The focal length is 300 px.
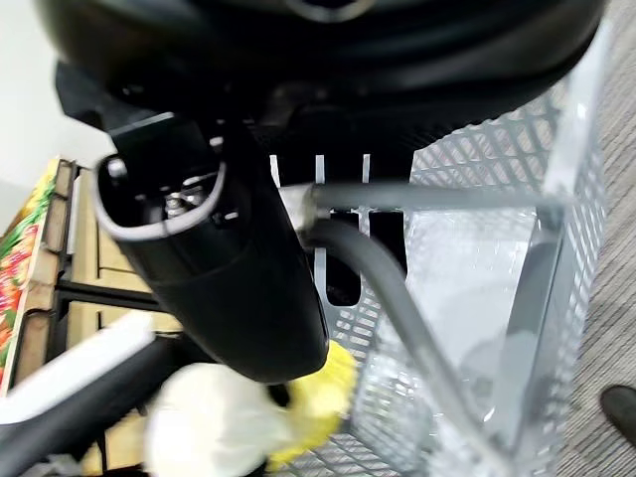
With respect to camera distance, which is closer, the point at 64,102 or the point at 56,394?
the point at 64,102

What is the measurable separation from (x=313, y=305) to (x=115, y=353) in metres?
0.147

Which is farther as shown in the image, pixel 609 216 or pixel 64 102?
pixel 609 216

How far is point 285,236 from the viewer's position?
0.213 ft

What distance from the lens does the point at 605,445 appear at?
18.29 inches

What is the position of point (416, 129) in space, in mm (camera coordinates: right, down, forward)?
(21, -25, 65)

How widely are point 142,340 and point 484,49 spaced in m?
0.196

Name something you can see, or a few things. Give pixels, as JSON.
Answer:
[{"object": "basket handle", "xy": [398, 299]}]

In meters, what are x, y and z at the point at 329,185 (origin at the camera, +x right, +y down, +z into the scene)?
(0.004, -0.019, 0.090)

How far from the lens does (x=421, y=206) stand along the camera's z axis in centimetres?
10.9

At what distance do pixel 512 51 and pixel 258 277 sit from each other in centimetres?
5.8

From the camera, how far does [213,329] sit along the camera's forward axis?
2.74 inches

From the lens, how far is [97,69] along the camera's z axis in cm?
4.6

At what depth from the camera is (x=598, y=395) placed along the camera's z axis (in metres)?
0.486

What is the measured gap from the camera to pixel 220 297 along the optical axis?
6.2 centimetres

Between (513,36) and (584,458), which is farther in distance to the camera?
(584,458)

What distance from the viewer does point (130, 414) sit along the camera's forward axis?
0.522 ft
